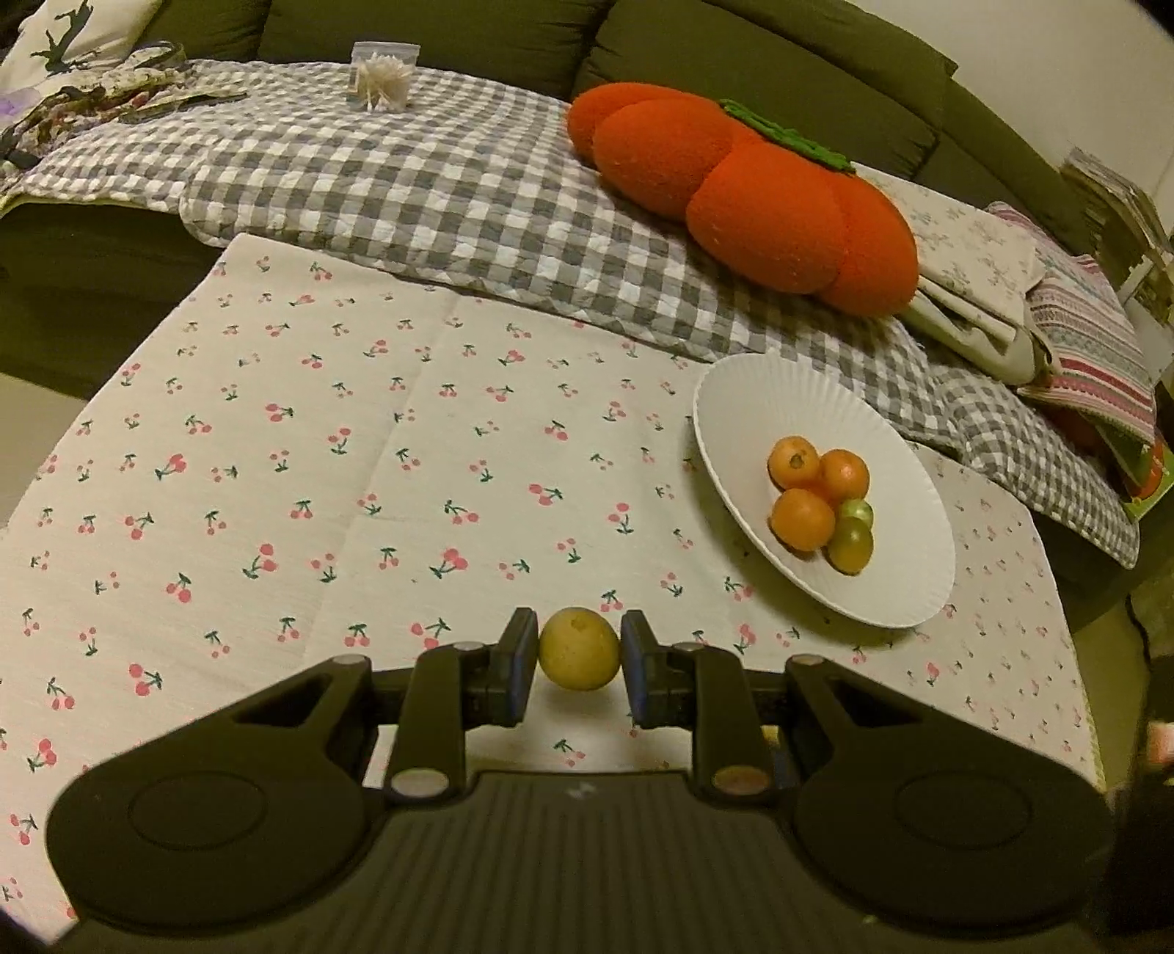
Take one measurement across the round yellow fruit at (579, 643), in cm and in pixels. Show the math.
True span ≈ 2.4 cm
Edges: (579, 607), (579, 690)
Span in pixels = 690 − 607 = 83 px
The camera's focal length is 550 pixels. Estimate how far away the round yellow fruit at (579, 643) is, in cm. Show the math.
Depth = focal length × true span ÷ span in pixels = 550 × 2.4 ÷ 83 = 15.9 cm
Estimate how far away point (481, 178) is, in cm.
36.9
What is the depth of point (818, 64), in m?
0.621
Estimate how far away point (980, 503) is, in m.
0.428
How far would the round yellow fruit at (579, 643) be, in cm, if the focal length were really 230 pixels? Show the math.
Depth = focal length × true span ÷ span in pixels = 230 × 2.4 ÷ 83 = 6.7 cm
